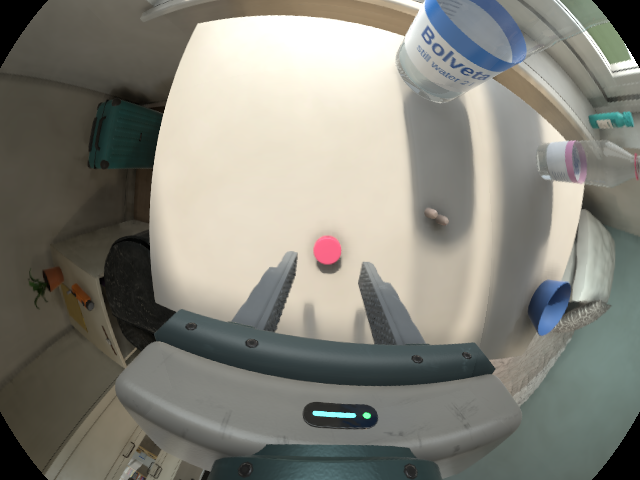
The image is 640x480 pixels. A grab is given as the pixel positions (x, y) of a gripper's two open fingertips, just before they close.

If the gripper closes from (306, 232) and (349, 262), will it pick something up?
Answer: Yes

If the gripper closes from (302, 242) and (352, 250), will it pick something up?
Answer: Yes

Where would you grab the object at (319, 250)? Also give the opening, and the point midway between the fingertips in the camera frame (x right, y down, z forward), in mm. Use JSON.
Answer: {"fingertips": [[305, 247], [348, 248]], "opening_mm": 53, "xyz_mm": [8, 10, 264]}

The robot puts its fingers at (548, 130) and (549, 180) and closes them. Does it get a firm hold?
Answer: No

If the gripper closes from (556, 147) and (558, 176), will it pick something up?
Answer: No

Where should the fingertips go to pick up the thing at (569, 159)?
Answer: [[557, 137], [561, 185]]

